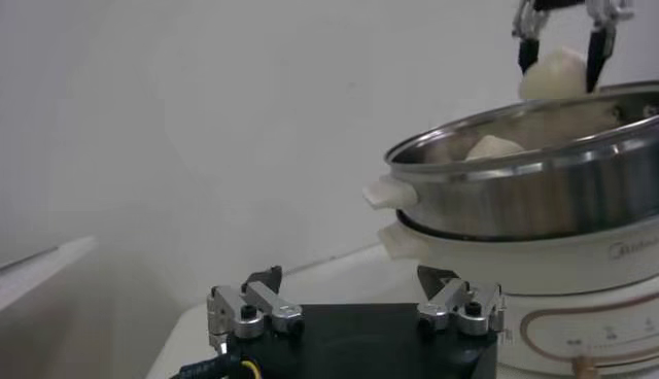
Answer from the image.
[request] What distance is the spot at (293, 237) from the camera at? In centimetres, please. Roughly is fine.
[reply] 68 centimetres.
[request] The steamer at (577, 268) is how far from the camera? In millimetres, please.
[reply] 256 millimetres.
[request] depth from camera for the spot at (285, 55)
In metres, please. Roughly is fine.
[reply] 0.61 metres.
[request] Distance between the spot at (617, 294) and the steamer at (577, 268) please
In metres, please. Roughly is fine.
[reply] 0.04 metres.
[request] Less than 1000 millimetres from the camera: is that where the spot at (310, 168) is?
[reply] Yes.
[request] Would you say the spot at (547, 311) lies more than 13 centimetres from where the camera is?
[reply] Yes.
